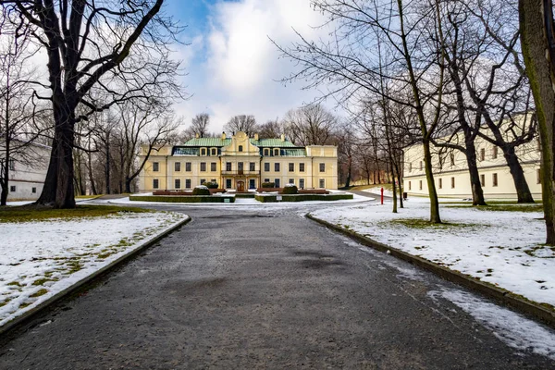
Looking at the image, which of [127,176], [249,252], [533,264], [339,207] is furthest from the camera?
[127,176]

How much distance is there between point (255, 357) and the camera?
2826mm

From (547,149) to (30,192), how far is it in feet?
195

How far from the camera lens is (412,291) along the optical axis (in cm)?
474

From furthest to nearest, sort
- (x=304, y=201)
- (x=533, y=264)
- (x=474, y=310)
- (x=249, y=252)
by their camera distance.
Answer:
(x=304, y=201) → (x=249, y=252) → (x=533, y=264) → (x=474, y=310)

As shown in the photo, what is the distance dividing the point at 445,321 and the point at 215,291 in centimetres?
275

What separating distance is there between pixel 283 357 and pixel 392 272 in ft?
11.8

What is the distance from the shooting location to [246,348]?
9.83ft

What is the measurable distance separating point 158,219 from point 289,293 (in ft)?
38.8

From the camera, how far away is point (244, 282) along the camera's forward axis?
16.9 ft

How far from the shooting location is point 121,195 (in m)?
50.1

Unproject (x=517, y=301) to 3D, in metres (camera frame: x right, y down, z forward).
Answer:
(2.74, 1.33, 4.06)

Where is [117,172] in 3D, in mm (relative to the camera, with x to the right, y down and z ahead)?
(-30048, -2352, 66938)

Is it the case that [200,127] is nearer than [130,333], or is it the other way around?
[130,333]

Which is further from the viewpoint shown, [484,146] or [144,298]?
[484,146]

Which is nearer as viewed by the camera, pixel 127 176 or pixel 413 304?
pixel 413 304

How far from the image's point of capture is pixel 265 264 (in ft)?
21.1

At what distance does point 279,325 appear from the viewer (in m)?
3.50

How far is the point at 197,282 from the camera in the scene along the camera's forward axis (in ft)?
17.1

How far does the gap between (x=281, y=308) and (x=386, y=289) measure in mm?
1643

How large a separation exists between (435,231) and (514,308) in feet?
21.1

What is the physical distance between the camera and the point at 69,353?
293cm

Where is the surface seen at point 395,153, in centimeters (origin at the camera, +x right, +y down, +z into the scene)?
(657, -178, 1981)
